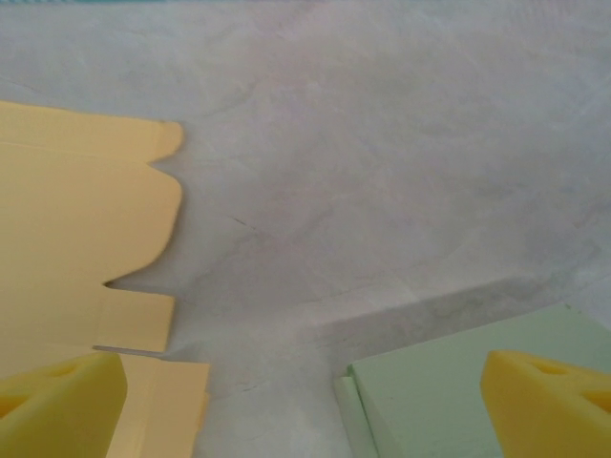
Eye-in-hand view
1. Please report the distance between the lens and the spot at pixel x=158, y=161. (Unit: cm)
29.7 cm, roughly.
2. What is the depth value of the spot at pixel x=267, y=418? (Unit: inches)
Around 8.9 in.
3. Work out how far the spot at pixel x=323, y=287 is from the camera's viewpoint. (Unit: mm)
The depth is 264 mm.
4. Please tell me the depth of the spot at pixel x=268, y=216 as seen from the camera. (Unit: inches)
I'd estimate 11.2 in.
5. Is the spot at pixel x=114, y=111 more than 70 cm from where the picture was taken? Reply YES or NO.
NO
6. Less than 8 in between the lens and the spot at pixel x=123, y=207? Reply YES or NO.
NO
